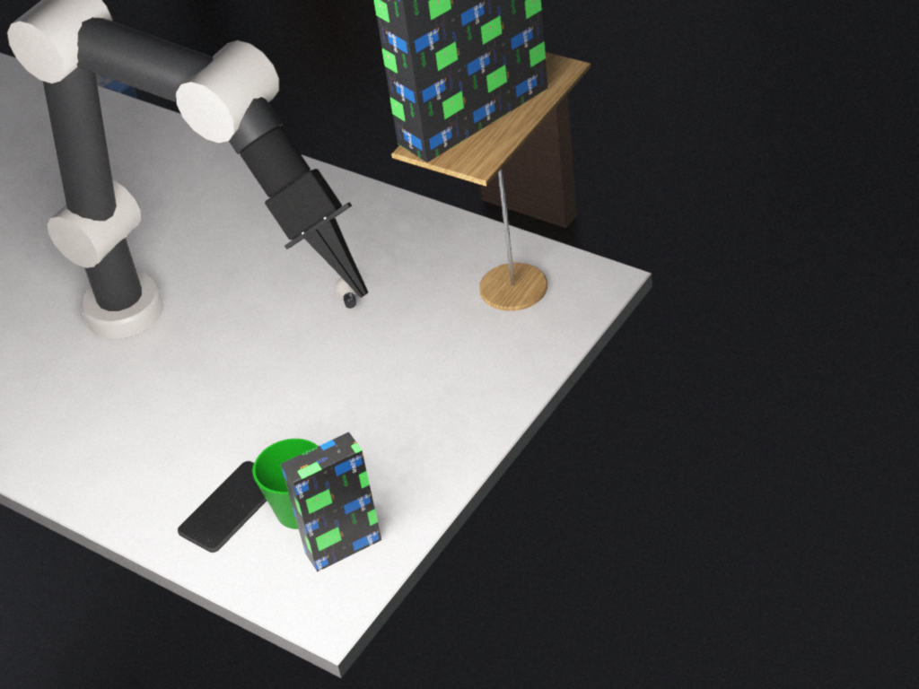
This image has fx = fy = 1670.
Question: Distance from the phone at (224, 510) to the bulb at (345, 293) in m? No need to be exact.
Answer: 0.4 m

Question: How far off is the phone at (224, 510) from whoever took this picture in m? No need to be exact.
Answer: 2.1 m

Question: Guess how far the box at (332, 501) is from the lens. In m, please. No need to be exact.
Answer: 2.0 m

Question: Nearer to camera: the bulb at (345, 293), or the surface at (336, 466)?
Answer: the surface at (336, 466)

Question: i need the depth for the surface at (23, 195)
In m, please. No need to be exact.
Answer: 2.7 m

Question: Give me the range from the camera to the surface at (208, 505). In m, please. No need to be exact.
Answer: 2.1 m

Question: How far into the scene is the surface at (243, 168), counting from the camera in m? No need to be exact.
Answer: 2.6 m

